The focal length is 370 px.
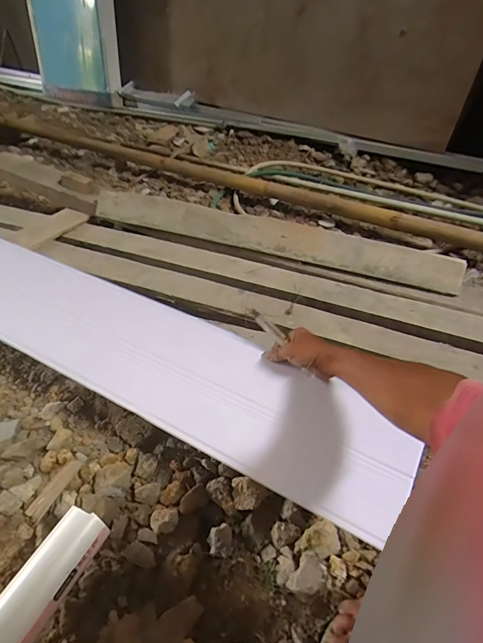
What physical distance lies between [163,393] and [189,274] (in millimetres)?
453

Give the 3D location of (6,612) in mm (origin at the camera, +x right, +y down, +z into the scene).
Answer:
(-311, 385, 495)

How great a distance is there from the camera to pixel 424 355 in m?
0.801

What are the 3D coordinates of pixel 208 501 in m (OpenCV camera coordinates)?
(-0.061, 0.328, 0.681)

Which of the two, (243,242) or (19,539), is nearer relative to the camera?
(19,539)

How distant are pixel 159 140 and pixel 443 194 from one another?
1504mm

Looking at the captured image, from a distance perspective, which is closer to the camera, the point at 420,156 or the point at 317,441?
the point at 317,441

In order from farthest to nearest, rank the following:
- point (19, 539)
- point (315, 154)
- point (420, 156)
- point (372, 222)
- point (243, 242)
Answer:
point (315, 154), point (420, 156), point (372, 222), point (243, 242), point (19, 539)

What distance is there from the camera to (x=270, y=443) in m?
0.604

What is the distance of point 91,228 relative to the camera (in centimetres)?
125.4

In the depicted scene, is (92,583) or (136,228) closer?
(92,583)

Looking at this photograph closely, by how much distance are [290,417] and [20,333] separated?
583 millimetres

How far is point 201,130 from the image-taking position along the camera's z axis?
7.181 ft

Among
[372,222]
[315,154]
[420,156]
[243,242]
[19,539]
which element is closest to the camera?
[19,539]

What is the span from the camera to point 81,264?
1085mm

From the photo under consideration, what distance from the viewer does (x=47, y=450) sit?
2.417 ft

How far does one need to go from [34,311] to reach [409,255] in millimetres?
944

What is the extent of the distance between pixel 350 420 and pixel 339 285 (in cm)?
49.8

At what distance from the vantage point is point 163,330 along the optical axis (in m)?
0.736

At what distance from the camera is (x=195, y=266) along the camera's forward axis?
3.507 feet

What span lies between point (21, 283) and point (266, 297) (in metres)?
0.578

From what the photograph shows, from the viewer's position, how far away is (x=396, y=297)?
997 millimetres

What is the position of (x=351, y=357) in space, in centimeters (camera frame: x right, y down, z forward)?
(16.4, 5.4, 56.0)
